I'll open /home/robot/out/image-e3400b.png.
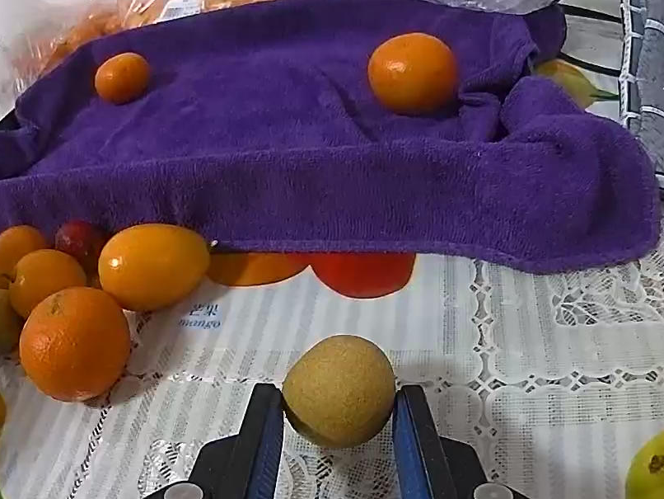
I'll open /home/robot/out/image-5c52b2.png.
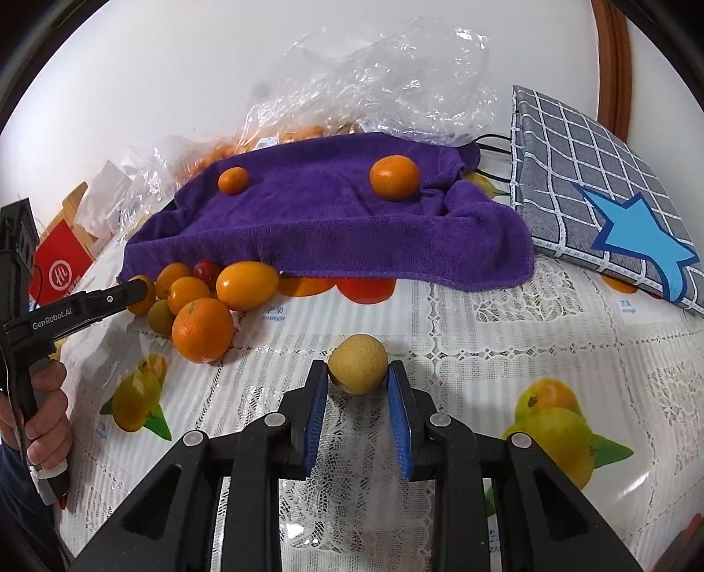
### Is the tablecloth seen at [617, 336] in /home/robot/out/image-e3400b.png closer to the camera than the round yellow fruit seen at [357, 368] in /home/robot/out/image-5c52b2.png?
no

